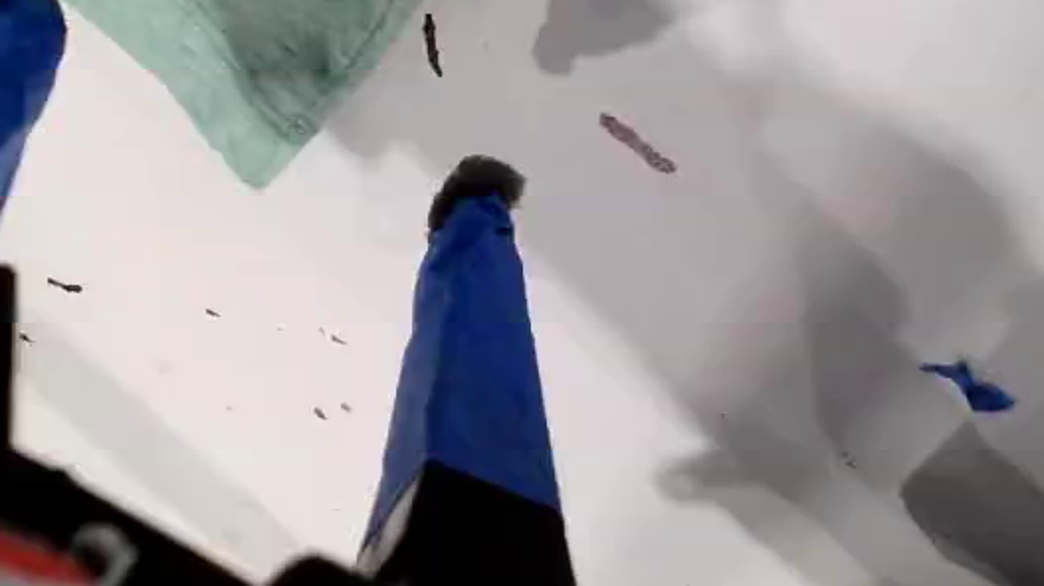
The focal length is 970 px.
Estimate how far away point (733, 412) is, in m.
0.189
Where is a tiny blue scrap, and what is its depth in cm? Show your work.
Pixel: (987, 398)
Opposite edges: (944, 364), (1003, 411)
Size in pixels = √((1003 − 944)² + (411 − 364)²) = 75 px
Physical size ≈ 1.3 cm
Distance = focal length × physical size / size in pixels = 970 × 1.3 / 75 = 16.8 cm
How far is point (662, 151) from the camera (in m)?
0.162
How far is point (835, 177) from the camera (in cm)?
15.4
